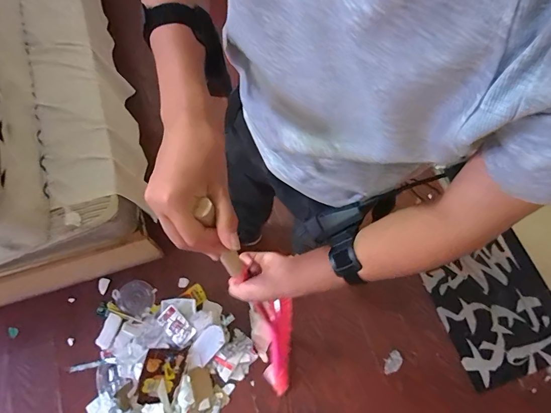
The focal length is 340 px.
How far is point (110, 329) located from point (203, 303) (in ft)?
1.095

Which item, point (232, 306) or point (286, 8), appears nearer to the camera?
point (286, 8)

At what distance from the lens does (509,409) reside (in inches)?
47.16

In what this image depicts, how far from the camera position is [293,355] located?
1.218m

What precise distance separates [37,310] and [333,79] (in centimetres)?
138.3

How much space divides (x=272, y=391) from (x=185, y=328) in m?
0.365

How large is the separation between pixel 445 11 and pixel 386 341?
4.113 feet

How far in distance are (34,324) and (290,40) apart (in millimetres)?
1389

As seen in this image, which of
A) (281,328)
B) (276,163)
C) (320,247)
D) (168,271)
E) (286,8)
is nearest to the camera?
(286,8)

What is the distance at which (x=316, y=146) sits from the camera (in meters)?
0.385

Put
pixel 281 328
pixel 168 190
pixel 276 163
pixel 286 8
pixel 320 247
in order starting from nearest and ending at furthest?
pixel 286 8 → pixel 168 190 → pixel 320 247 → pixel 276 163 → pixel 281 328

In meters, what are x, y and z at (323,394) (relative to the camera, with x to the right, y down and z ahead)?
(0.164, 0.649, 1.188)

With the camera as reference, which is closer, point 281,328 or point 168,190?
point 168,190

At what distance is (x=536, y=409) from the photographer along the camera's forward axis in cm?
117.4

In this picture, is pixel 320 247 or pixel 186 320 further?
pixel 186 320

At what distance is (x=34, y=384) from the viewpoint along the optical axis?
1164 mm

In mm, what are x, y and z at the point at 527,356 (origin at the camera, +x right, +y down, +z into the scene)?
(883, 527, 1203)

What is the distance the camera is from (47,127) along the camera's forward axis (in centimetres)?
98.3

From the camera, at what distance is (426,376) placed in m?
1.191

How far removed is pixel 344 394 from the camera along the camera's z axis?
3.896 feet

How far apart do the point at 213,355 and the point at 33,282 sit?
0.634 metres

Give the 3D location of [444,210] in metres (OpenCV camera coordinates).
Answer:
(0.173, 0.004, 0.350)

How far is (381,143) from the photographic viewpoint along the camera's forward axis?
31.1 cm
